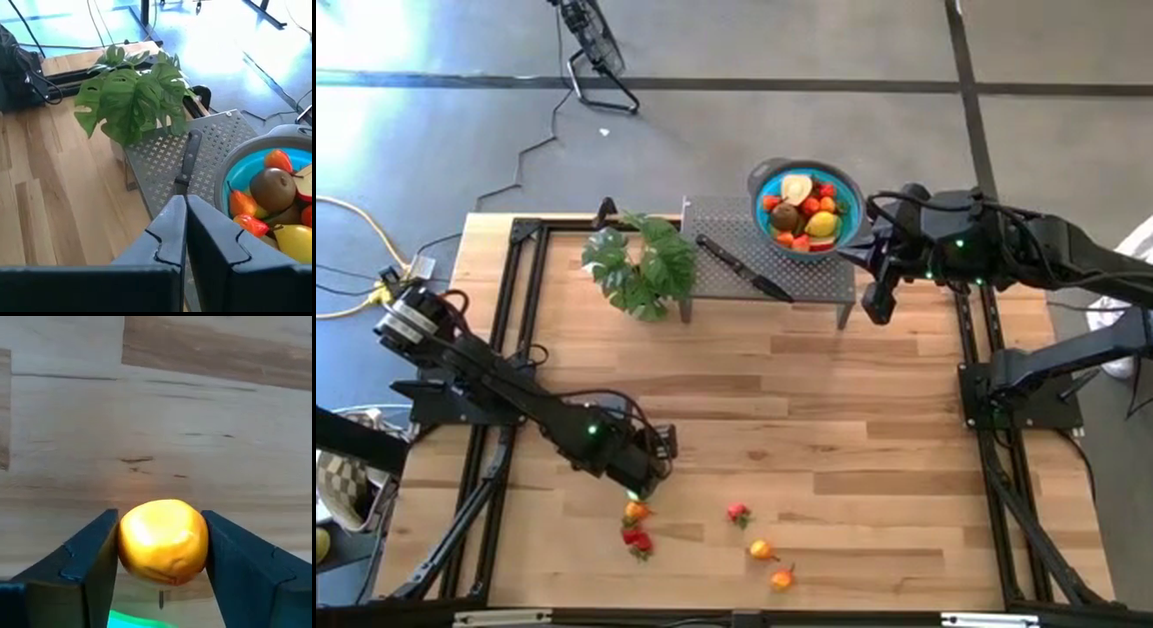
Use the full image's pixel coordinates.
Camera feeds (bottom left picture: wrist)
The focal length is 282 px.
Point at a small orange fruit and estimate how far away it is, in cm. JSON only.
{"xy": [164, 541], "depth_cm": 8.3}
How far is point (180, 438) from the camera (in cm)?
11.6
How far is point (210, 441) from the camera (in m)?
0.119
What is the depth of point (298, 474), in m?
0.132
